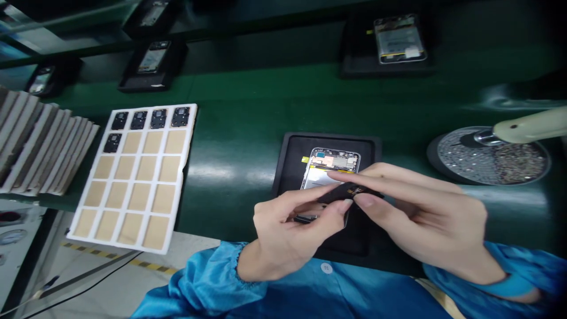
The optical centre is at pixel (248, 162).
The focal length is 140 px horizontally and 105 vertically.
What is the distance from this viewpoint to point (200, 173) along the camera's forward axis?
0.304m

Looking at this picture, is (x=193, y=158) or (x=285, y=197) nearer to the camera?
(x=285, y=197)

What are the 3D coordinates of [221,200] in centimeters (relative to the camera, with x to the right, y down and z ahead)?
(-5.3, 9.9, 27.7)

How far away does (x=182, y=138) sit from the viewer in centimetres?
32.4

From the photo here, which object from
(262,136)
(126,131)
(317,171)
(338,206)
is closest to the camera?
(338,206)

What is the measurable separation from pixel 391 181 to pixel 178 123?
1.278 ft

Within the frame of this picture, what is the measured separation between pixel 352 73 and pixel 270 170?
312 millimetres

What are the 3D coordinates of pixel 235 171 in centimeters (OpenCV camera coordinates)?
(-2.6, 2.6, 28.5)

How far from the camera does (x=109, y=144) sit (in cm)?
36.9

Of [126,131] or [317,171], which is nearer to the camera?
[317,171]

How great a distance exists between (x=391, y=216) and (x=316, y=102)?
287 mm

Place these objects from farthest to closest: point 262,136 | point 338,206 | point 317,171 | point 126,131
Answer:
point 126,131, point 262,136, point 317,171, point 338,206

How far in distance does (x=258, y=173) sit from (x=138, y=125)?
35.2 centimetres

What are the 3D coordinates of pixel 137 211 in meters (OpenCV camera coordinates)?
(-0.236, 0.140, 0.302)

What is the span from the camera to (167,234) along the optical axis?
0.271 meters

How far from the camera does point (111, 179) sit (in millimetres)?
340

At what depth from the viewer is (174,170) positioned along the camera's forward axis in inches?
12.09

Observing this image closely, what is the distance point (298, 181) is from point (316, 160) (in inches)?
2.29

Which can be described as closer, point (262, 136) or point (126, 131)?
point (262, 136)

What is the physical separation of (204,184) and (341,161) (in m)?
0.260

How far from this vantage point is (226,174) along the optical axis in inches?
11.36

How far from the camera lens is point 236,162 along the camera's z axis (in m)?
0.291

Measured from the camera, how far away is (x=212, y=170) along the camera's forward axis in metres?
0.298
